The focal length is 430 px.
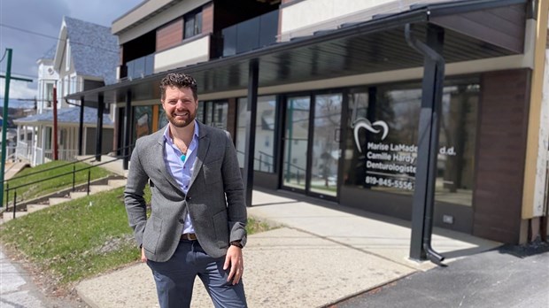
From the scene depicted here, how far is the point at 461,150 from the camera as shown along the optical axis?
7.04 meters

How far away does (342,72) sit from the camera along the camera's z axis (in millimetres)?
8625

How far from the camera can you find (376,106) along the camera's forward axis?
8484 mm

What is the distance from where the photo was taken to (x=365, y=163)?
8609 millimetres

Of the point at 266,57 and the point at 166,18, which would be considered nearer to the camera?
the point at 266,57

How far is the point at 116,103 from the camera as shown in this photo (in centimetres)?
2120

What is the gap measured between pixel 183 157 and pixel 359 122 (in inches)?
270

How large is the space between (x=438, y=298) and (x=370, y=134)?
186 inches

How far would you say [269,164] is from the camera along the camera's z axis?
11.4 meters

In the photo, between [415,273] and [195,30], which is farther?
[195,30]

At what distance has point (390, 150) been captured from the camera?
813cm

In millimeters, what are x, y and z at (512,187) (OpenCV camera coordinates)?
(3521, 492, 6320)

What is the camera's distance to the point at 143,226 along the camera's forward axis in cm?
246

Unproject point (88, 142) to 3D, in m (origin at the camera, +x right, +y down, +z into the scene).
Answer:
(-11.68, -0.75, 26.88)

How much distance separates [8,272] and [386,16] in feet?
20.0

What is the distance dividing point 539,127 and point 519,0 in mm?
1955

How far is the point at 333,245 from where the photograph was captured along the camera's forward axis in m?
5.83

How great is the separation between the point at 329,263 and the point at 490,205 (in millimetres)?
3098

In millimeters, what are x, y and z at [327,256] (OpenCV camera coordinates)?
(661, 1283, 5355)

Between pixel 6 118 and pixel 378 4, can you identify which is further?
pixel 6 118

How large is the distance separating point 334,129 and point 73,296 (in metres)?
6.30

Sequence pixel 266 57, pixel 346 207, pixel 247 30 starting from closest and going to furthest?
pixel 266 57
pixel 346 207
pixel 247 30

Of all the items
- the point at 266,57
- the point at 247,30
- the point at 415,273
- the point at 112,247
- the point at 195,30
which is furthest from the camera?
the point at 195,30
